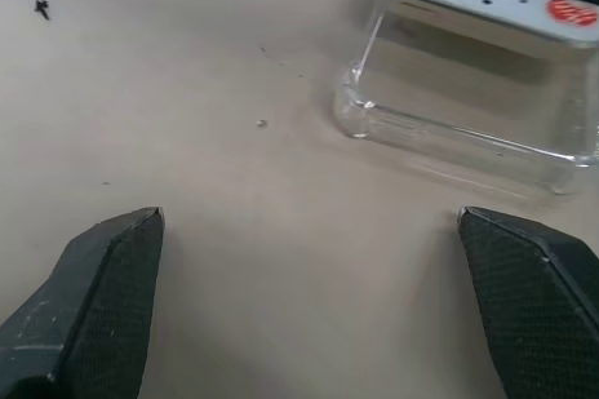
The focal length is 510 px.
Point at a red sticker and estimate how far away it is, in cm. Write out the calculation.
Position in the image: (563, 9)
Endpoints: (547, 4), (596, 22)
Apparent size = √((596 − 547)² + (22 − 4)²) = 52 px
Physical size ≈ 1.1 cm
Depth = focal length × physical size ÷ apparent size = 510 × 1.1 ÷ 52 = 10.8 cm
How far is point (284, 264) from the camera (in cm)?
10.3
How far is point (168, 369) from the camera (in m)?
0.091
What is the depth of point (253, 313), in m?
0.097
